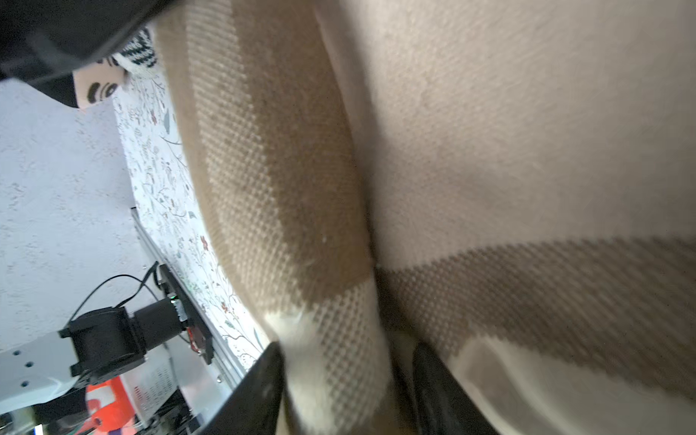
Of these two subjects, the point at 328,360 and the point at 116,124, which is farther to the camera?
the point at 116,124

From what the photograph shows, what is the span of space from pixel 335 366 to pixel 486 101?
7.8 cm

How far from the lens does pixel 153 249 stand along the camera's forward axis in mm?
537

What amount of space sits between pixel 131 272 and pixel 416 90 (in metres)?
0.85

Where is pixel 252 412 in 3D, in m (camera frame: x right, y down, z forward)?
(-0.025, 0.047, 0.065)

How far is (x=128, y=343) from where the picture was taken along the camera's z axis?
366 mm

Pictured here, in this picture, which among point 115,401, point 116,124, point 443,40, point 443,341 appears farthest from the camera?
point 115,401

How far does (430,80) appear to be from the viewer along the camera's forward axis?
6.8cm

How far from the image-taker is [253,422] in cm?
6.5

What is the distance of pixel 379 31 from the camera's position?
0.237ft

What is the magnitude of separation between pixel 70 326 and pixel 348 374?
1.433 feet

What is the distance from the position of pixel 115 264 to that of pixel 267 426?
787 mm

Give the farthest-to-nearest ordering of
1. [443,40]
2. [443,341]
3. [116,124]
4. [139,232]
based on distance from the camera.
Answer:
[139,232] > [116,124] > [443,341] > [443,40]

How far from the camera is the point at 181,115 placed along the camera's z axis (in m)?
0.08

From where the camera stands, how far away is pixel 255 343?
27.6 centimetres

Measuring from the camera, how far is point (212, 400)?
1.664 feet

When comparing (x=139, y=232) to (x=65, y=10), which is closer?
(x=65, y=10)

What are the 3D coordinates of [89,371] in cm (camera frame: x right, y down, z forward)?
(-32.8, 18.3, 32.3)

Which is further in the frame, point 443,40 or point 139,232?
point 139,232

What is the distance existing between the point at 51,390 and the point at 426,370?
45.1 cm

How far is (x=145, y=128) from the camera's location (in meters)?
0.36

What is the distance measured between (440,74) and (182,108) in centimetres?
7.9

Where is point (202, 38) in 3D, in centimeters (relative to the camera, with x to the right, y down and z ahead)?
(-4.2, -4.8, 7.3)
